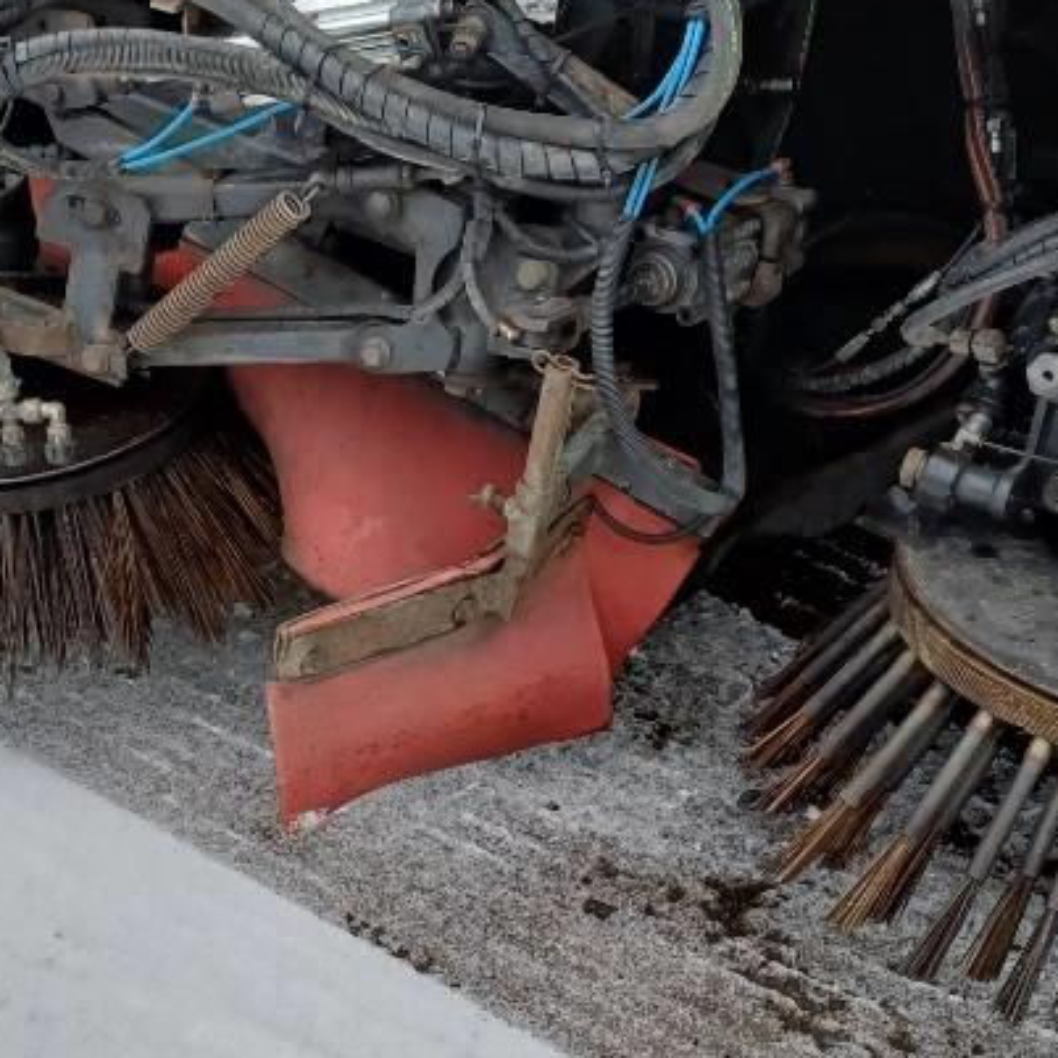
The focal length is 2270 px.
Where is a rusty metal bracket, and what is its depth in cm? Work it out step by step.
Pixel: (459, 582)
Edges: (282, 680), (577, 406)
Size in the image = sqrt((577 - 282)^2 + (680 - 406)^2) = 403 px
Real size: about 37.0 cm
Depth = focal length * real size / size in the image = 2270 * 37.0 / 403 = 208.4 cm
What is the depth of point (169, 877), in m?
2.076
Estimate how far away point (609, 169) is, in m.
1.938
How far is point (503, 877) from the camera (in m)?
2.080
